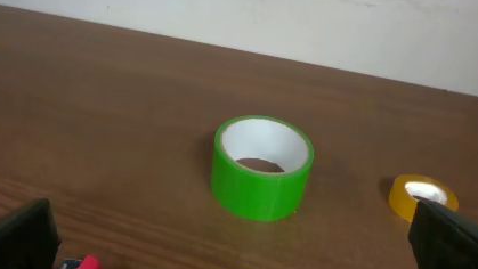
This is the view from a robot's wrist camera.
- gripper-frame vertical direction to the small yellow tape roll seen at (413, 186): Down
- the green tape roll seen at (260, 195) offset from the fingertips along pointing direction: 167 millimeters
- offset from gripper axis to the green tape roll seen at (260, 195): Right 19 millimeters / down 140 millimeters
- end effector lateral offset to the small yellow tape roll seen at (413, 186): Right 171 millimeters
